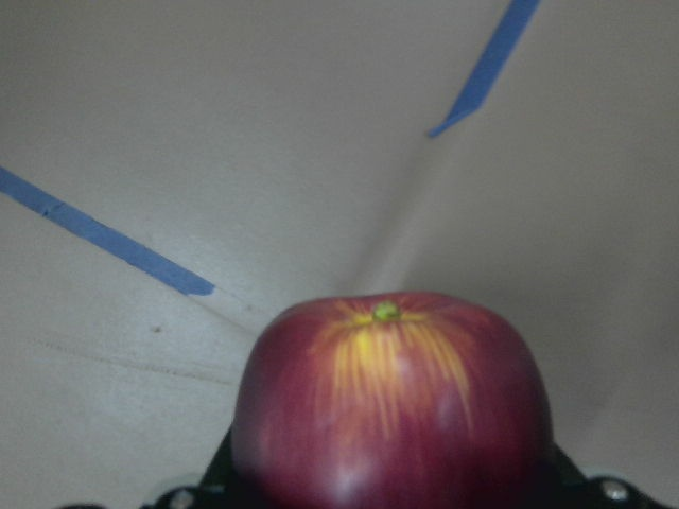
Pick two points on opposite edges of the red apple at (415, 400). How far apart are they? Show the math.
Real size ~ 8.5 cm
Endpoints: (238, 400), (546, 400)
Size in the image = 546 - 238 = 308 px
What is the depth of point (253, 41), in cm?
20.3
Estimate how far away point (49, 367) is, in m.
0.220
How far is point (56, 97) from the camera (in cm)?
21.5
